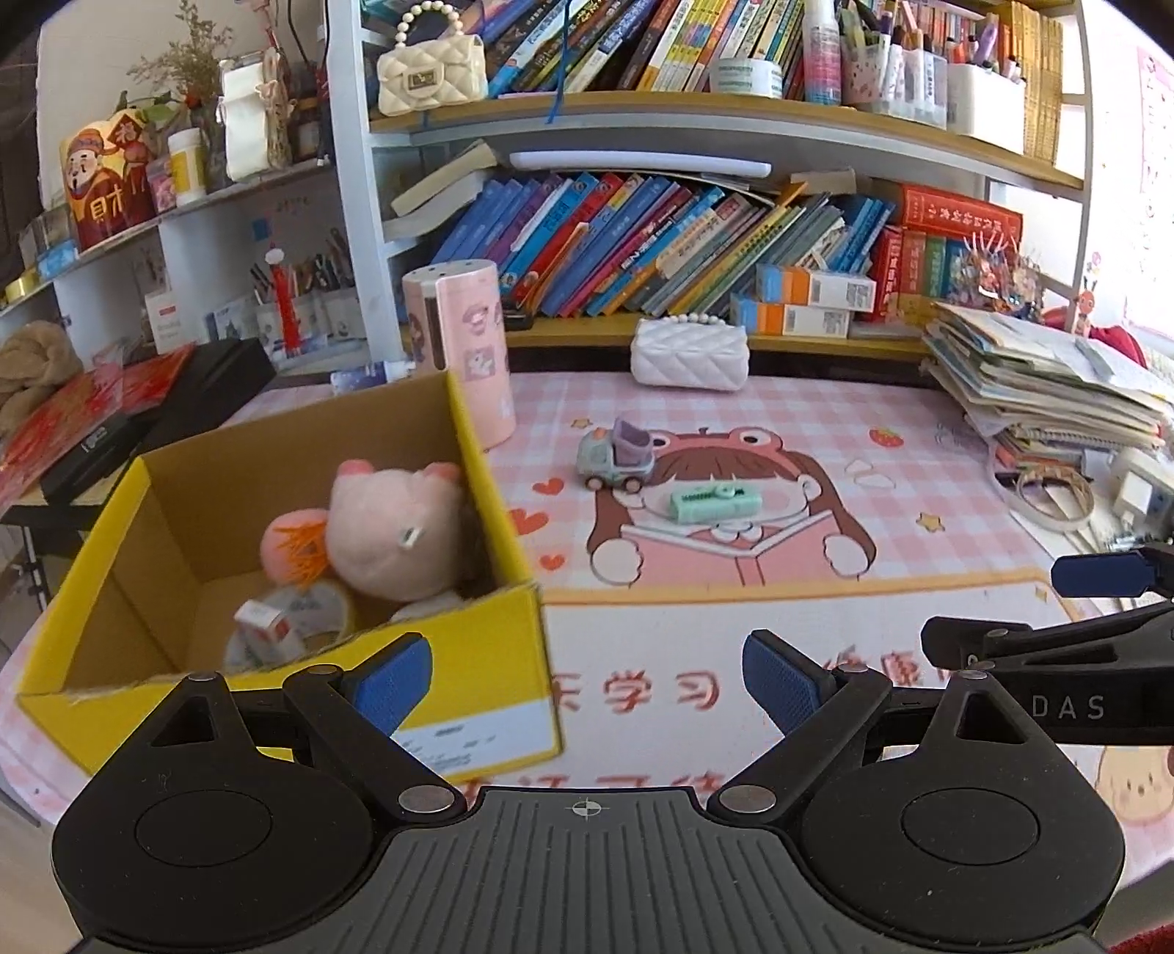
Accounting for perspective, the smaller of the white quilted handbag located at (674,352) and the toy car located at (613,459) is the toy car.
For the pink plush pig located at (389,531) versus the white quilted handbag in the camera frame, the vertical direction is down.
In this shot, the vertical image direction of the tall pink cylinder with respect to the yellow box located at (148,597) is up.
The translation of the toy car located at (613,459) that puts it where the pink plush pig located at (389,531) is, in camera coordinates, is 4.6 inches to the left, 1.9 inches down and 6.4 inches back.
depth from camera, the yellow box located at (148,597) vs the toy car: closer
Since the yellow box located at (148,597) won't move, the white quilted handbag must go to the left in the image to meet it.
If the white quilted handbag were picked up and set down at the tall pink cylinder, it would have traveled across the image to the left.
With the tall pink cylinder as reference, camera depth of the yellow box located at (148,597): closer.
